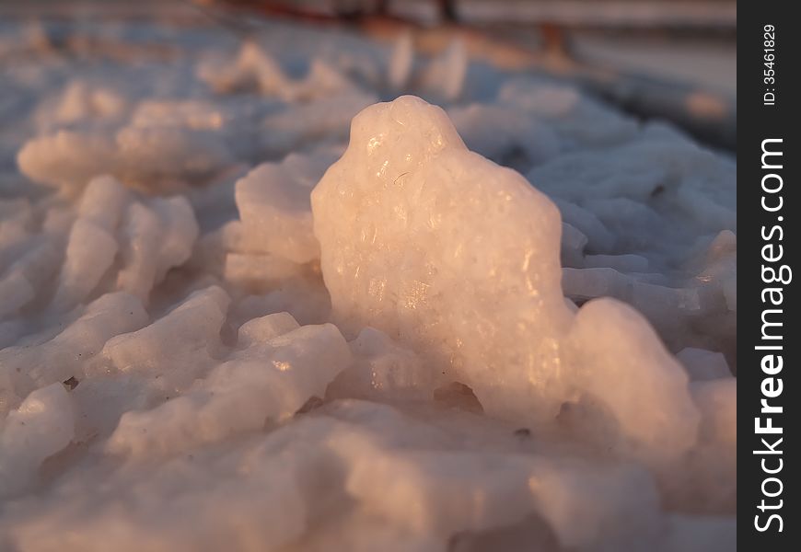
[request] How far is pixel column 82, row 433 from me, looking through this camera? Reply in plain English.
[reply] 29.0 cm.
[request] What is the true 3D distance from pixel column 481, row 311 to the foreground salt chunk @ column 483, row 281? Reply in plain English.
[reply] Around 0.9 cm, point to point.
[request] What depth would a depth sensor at the camera report for the foreground salt chunk @ column 483, row 281? Reply in plain English.
[reply] About 27.9 cm.
